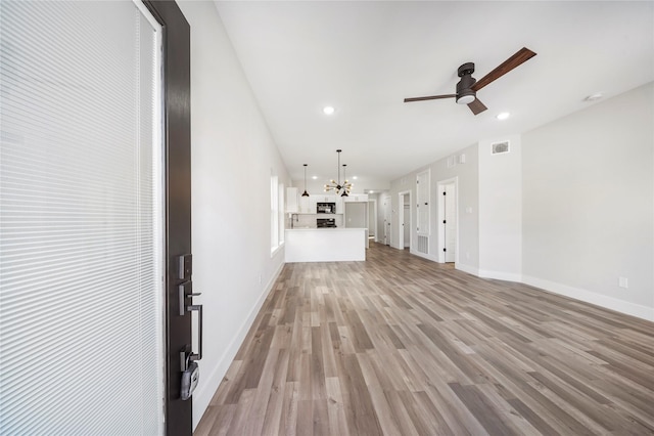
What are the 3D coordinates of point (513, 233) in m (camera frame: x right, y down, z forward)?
(3.46, 0.29, 4.36)

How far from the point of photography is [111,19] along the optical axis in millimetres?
694

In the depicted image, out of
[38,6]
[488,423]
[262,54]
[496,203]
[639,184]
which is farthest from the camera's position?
[496,203]

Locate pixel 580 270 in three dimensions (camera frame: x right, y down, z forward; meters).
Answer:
(3.67, 0.76, 3.40)

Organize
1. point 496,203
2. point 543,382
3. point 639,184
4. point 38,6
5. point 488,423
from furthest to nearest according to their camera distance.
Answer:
point 496,203, point 639,184, point 543,382, point 488,423, point 38,6

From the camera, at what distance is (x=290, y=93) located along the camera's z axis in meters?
2.78

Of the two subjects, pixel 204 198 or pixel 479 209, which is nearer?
pixel 204 198

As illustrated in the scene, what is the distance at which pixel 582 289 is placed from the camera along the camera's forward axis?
3365 millimetres

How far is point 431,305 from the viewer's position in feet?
10.4

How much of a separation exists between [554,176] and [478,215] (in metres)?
1.27

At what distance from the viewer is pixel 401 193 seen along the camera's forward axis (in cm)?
836

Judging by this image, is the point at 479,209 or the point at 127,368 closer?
the point at 127,368

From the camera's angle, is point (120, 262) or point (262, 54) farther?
point (262, 54)

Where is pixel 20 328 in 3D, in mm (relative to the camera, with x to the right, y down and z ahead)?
(-635, 228, 488)

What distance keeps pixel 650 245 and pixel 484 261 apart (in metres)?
2.11

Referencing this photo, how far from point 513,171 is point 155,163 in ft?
17.7

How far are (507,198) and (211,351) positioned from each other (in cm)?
518

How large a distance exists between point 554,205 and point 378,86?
3461 millimetres

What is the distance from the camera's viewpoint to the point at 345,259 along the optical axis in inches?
256

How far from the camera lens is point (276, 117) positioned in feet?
11.2

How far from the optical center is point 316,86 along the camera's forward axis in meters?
2.62

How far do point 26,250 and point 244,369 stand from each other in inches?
67.7

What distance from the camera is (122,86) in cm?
73
